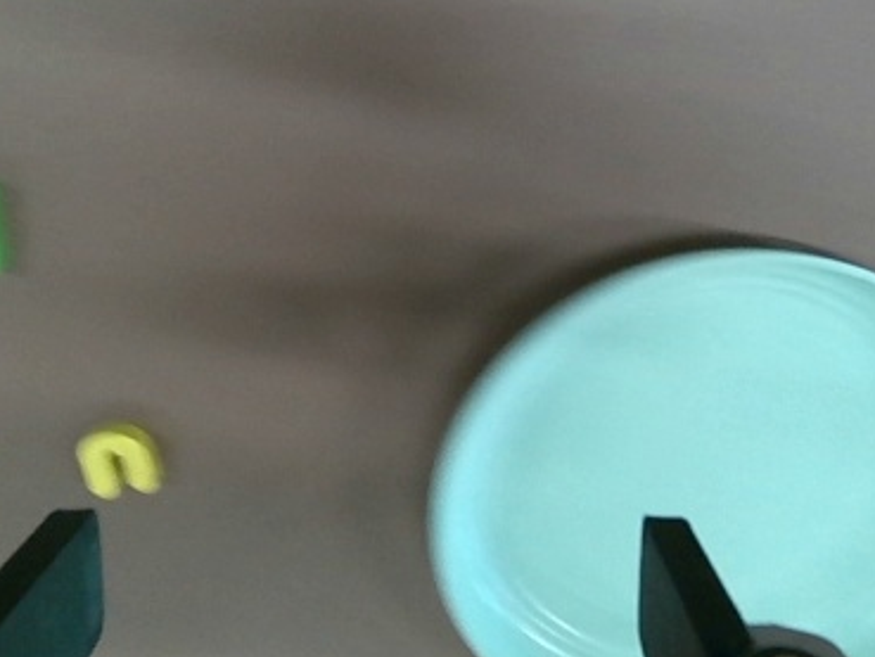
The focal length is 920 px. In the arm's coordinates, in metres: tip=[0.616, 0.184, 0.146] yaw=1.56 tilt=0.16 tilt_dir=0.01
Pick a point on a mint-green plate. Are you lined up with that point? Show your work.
Mint-green plate: pixel (731, 487)
Where the gripper would land: (401, 264)
Gap right in the image ≈ 0.116 m
Gap up in the image ≈ -0.085 m
Image right, in the arm's axes = (cos(yaw), sin(yaw)) = (cos(1.56), sin(1.56)) = (0.011, 1.000)
Image up, in the arm's axes = (-sin(yaw), cos(yaw)) = (-1.000, 0.011)
Move = gap right × image right + gap up × image up = 0.116 × (0.011, 1.000) + (-0.085) × (-1.000, 0.011) = (0.086, 0.115) m
Goal = tip + move = (0.616, 0.184) + (0.086, 0.115) = (0.702, 0.299) m
Distance to move = √(0.086² + 0.115²) = 0.144 m
Lined up (within 0.02 m)? 0.144 ≥ 0.02, so no
